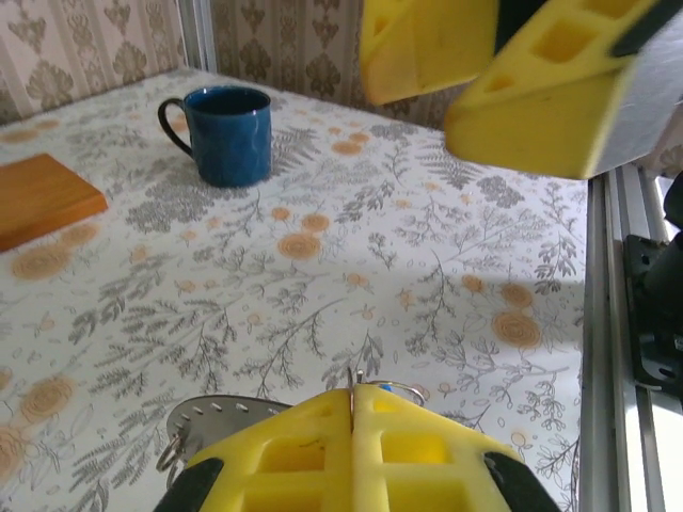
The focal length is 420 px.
nearest pick (the spot at (178,280), the dark blue mug located at (219,134))	The spot at (178,280)
the dark blue mug located at (219,134) to the spot at (47,352) dist	9 in
closer one (the spot at (344,318), the spot at (400,450))	The spot at (400,450)
further back: the spot at (429,33) or the spot at (47,352)	The spot at (47,352)
depth reading for the spot at (414,305)	14 in
depth of the spot at (278,189)	18 in
the spot at (278,189) to the spot at (414,305) dist	8 in
